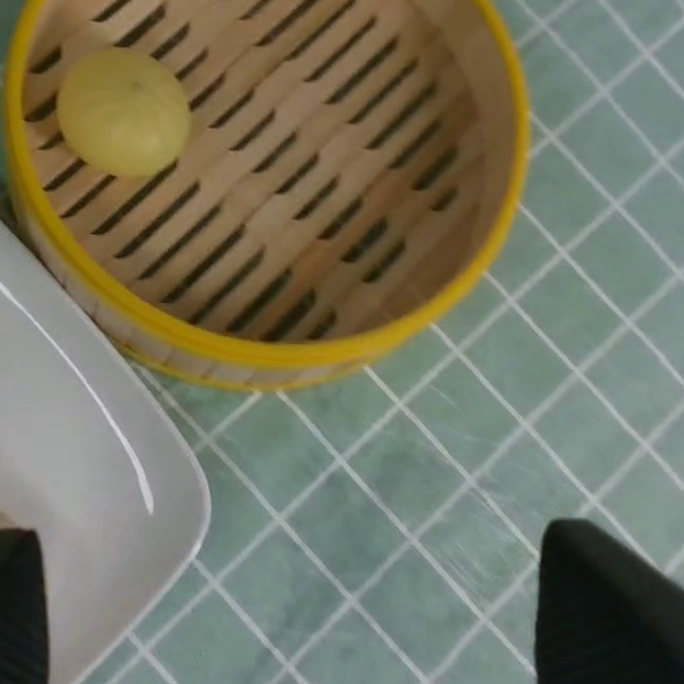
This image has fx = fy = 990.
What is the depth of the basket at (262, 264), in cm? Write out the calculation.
Real size ~ 21.8 cm
Edges: (9, 158), (525, 158)
Apparent size = 525 - 9 = 516 px
Depth = focal length * real size / apparent size = 990 * 21.8 / 516 = 41.8 cm
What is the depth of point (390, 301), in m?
0.446
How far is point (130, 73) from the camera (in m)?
0.411
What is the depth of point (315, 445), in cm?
45.3
